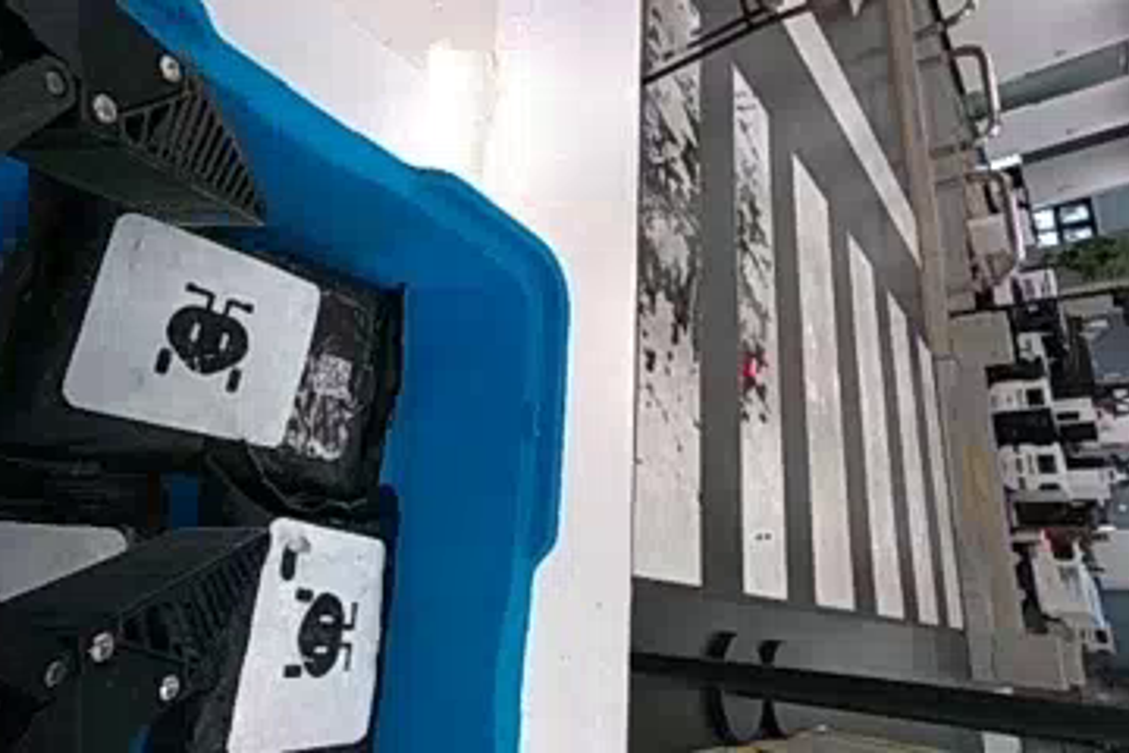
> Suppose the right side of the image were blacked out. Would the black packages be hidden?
no
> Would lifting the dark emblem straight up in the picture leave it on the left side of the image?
yes
